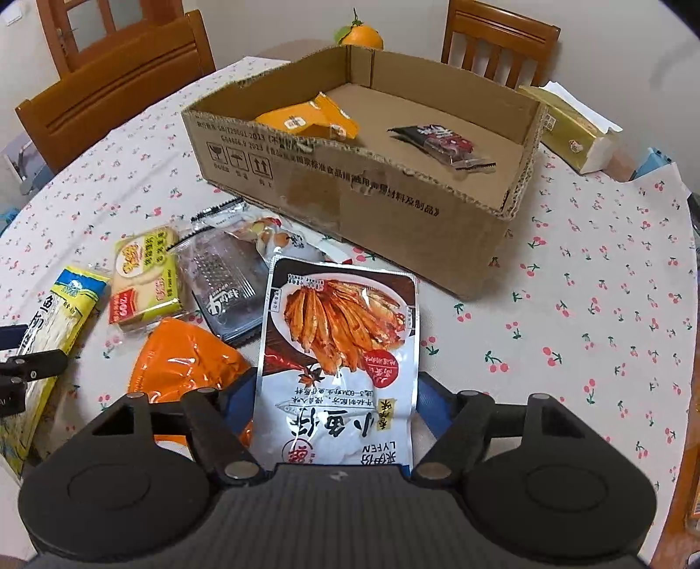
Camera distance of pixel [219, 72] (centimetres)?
roughly 45.9cm
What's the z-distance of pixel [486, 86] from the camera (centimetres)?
roughly 27.6cm
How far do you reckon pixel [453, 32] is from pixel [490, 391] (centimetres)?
roughly 118.6cm
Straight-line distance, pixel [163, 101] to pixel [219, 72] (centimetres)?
roughly 12.7cm
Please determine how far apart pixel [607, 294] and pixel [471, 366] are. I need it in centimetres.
roughly 15.9cm
